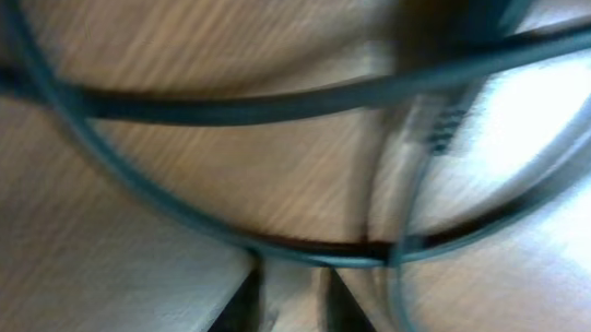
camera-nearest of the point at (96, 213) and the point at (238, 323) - the point at (238, 323)
